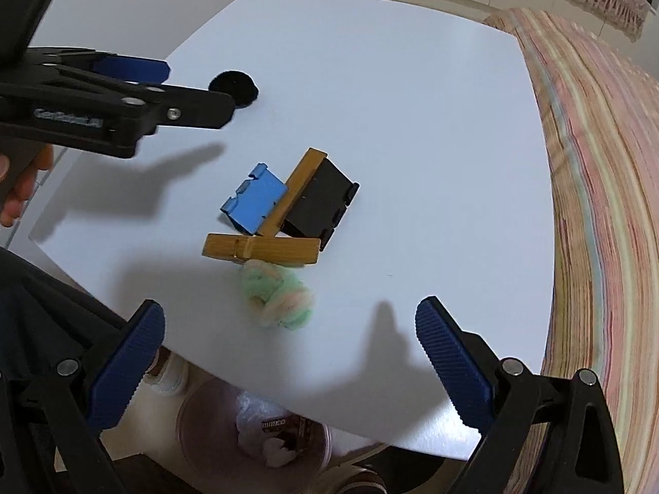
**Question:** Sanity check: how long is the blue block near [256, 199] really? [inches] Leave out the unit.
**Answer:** 1.3

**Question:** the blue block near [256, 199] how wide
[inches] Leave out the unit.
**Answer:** 0.8

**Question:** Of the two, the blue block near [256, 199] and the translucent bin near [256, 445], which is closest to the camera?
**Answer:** blue block

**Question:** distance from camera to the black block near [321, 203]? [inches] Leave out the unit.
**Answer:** 6.0

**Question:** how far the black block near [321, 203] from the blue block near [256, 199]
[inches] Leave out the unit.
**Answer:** 1.3

